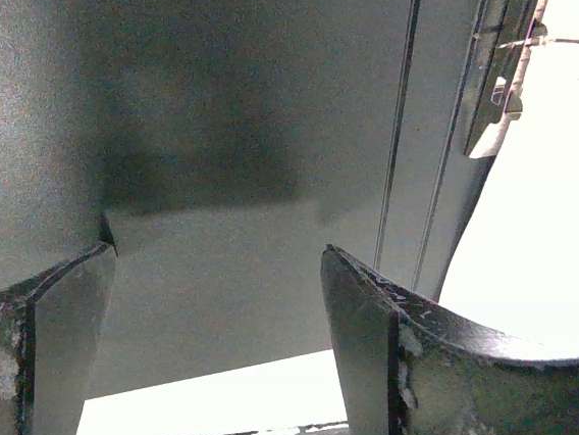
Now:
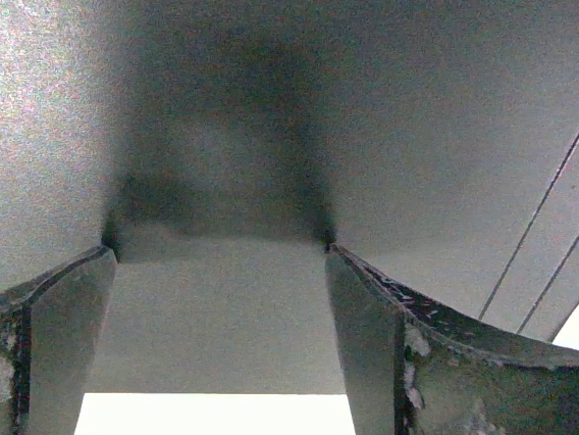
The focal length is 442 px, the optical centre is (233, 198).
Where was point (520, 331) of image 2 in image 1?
[419, 269]
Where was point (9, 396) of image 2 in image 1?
on the gripper
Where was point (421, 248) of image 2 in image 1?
[296, 213]
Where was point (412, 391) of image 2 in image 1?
on the gripper
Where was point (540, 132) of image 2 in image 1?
[369, 83]
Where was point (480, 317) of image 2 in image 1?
[377, 264]
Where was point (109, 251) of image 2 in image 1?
on the gripper
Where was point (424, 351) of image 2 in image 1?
on the gripper
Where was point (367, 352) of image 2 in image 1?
on the gripper
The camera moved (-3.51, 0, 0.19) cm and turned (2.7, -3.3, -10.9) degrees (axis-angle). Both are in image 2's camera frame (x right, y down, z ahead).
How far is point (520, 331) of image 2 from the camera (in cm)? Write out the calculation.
Same point in image 1: (419, 269)
Lens distortion: small
Corrected for the turn = (419, 269) rotated by (-2.7, 3.3, 10.9) degrees = (432, 330)
Disparity in x = 432 - 520 = -88 px
Pixels from centre = 432 - 233 = 199 px
Depth = (focal length * move right - pixels from centre * move ahead) / disparity = (442 * (-3.51) - 199 * 0.19) / (-88) = (-1551.42 - 37.81) / (-88) = -1589.23 / (-88) = 18.1 cm
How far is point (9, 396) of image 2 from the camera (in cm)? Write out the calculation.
Same point in image 1: it moves with the camera, so can't triangulate
Depth ~ 8.3 cm
